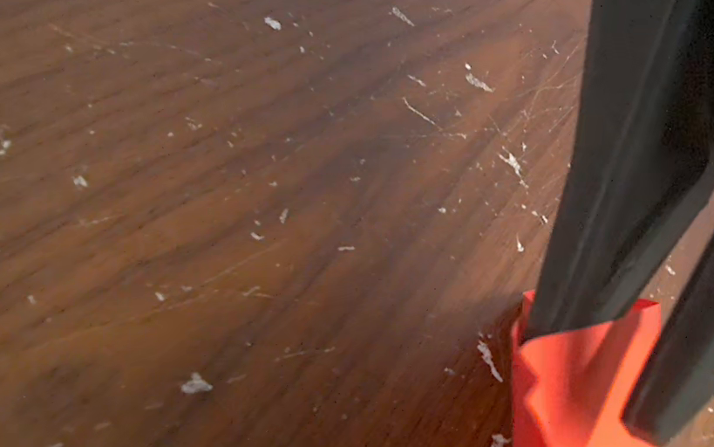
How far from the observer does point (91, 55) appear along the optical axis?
0.179 meters

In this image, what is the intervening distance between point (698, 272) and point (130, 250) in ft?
0.400

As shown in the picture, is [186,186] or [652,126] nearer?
[652,126]

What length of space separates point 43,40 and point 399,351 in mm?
108

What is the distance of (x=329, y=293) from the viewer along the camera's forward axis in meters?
0.164

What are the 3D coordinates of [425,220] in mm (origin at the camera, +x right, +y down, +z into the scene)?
(23, 0, 192)

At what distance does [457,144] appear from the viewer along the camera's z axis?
8.65 inches

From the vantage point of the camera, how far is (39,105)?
16.5cm

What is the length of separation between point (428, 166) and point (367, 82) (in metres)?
0.033

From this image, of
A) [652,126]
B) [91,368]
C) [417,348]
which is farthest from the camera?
[417,348]

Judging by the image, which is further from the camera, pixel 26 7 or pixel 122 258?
pixel 26 7

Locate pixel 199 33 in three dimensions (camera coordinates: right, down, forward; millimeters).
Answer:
(-40, -47, 198)

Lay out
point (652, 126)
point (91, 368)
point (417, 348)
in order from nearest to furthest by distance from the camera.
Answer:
point (652, 126) < point (91, 368) < point (417, 348)

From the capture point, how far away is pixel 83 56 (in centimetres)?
17.7

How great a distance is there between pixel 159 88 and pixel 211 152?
0.020m

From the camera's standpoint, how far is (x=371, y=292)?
0.554 ft

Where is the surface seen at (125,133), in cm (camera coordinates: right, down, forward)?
(-5.2, -1.7, 16.9)

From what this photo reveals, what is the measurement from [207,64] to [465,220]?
0.276ft

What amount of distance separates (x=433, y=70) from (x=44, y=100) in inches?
4.89

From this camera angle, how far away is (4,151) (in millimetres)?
155

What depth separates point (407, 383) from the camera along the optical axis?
0.156 meters

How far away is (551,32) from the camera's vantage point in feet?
0.979

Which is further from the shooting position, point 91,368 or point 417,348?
point 417,348
